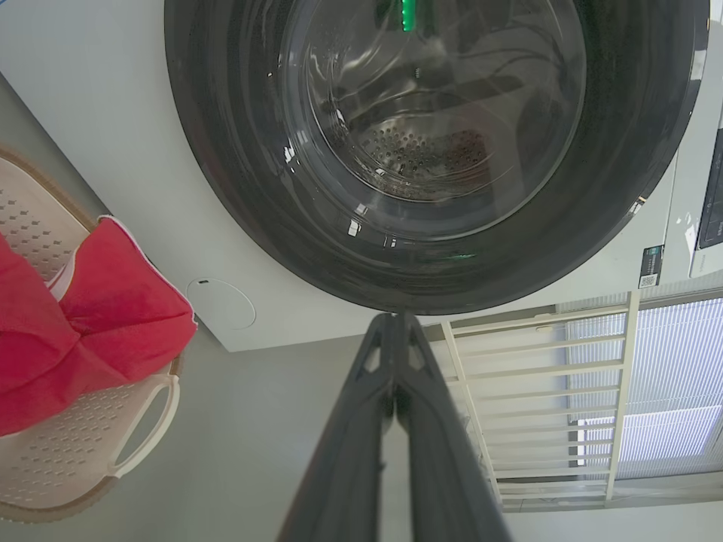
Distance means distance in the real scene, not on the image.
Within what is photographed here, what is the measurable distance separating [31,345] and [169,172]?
0.238m

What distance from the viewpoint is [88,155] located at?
452 mm

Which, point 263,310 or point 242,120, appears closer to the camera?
point 242,120

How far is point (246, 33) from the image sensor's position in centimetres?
31.5

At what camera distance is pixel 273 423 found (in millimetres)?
752

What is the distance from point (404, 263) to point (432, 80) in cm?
19.7

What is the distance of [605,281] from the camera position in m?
0.429

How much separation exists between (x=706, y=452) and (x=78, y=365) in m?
2.459

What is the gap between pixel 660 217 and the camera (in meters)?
0.368

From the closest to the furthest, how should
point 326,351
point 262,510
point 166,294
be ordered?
point 166,294
point 262,510
point 326,351

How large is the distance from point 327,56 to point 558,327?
146.0 centimetres

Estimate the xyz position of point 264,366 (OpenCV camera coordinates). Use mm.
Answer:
(-192, 193, 762)

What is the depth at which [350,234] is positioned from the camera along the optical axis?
1.396 ft

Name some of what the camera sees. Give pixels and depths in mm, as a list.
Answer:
- door (251, 196): 394 mm
- clothes (3, 316): 268 mm
- basket (62, 428): 355 mm

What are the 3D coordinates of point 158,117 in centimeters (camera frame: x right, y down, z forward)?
(-21.8, -16.7, 40.4)

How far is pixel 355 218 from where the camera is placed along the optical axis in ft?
1.407

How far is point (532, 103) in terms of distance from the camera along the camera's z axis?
327mm

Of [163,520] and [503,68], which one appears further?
[163,520]
